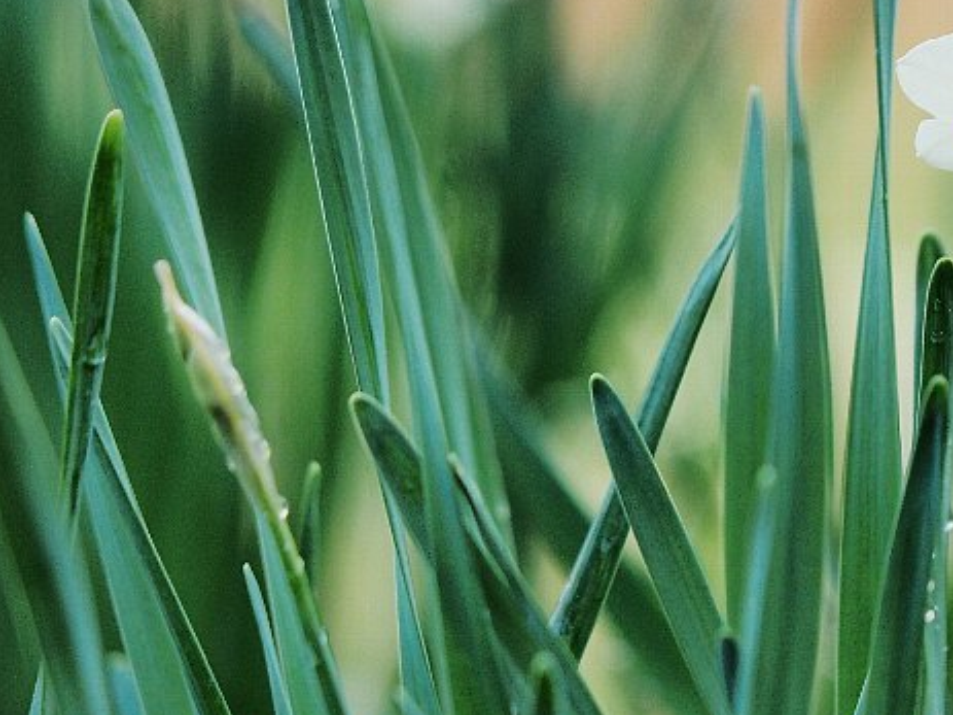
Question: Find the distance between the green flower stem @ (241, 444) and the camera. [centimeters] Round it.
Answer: 31

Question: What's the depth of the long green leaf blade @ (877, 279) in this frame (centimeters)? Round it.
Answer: 37

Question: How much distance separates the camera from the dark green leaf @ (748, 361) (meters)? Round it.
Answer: 0.40

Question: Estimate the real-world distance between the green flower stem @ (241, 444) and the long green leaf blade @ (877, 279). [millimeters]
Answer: 109

